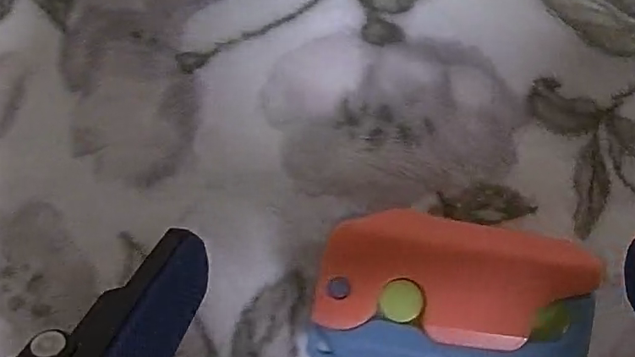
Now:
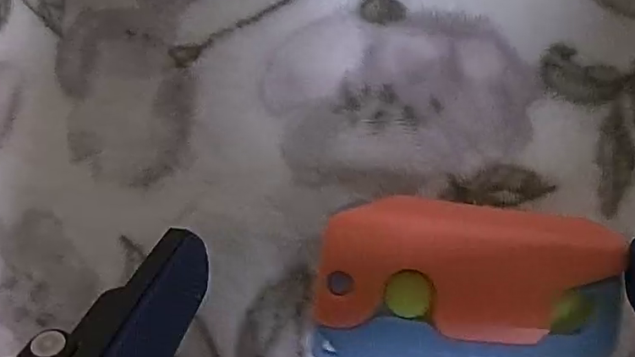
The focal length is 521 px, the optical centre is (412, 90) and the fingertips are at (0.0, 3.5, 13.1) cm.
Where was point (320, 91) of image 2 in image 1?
[321, 107]
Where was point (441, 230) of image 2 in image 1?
[436, 242]
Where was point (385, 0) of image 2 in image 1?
[386, 24]
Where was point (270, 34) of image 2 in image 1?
[274, 47]
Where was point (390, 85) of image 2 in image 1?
[387, 105]
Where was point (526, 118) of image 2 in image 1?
[511, 143]
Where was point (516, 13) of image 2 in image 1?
[507, 44]
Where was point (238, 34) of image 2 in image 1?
[244, 45]
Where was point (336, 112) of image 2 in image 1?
[336, 127]
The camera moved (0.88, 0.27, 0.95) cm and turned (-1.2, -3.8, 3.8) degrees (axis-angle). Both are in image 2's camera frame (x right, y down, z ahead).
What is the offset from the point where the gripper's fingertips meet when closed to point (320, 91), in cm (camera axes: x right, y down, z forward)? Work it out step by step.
Match in image 1: (321, 107)
Lens distortion: small
Without the rotation = (321, 107) rotated by (1.2, 3.8, -3.8) degrees = (357, 101)
Disparity in x = 357 - 320 = 37 px
Pixels from centre = 357 - 412 = -55 px
Depth = (focal length * move right - pixels from centre * move ahead) / disparity = (521 * 0.88 - (-55) * 0.95) / 37 = (458.48 - (-52.25)) / 37 = 510.73 / 37 = 13.8 cm
Right of the camera = (x - centre x) * depth / focal length = (320 - 412) * 13.8 / 521 = -2.4 cm
Down from the camera = (y - centre y) * depth / focal length = (91 - 90) * 13.8 / 521 = 0.0 cm
Offset = (right, down, depth) - fingertips = (-2.4, 0.0, 13.8) - (0.0, 3.5, 13.1) = (-2.4, -3.5, 0.7) cm
If I closed now, would that point be between the fingertips? no
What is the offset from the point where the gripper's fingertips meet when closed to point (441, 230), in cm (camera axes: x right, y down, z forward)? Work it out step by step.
Match in image 1: (436, 242)
Lens distortion: small
Without the rotation = (436, 242) rotated by (1.2, 3.8, -3.8) degrees = (480, 228)
Disparity in x = 480 - 441 = 39 px
Pixels from centre = 480 - 412 = 68 px
Depth = (focal length * move right - pixels from centre * move ahead) / disparity = (521 * 0.88 - 68 * 0.95) / 39 = (458.48 - 64.6) / 39 = 393.88 / 39 = 10.1 cm
Right of the camera = (x - centre x) * depth / focal length = (441 - 412) * 10.1 / 521 = 0.6 cm
Down from the camera = (y - centre y) * depth / focal length = (230 - 90) * 10.1 / 521 = 2.7 cm
Offset = (right, down, depth) - fingertips = (0.6, 2.7, 10.1) - (0.0, 3.5, 13.1) = (0.6, -0.8, -3.0) cm
If I closed now, would that point be between the fingertips? maybe
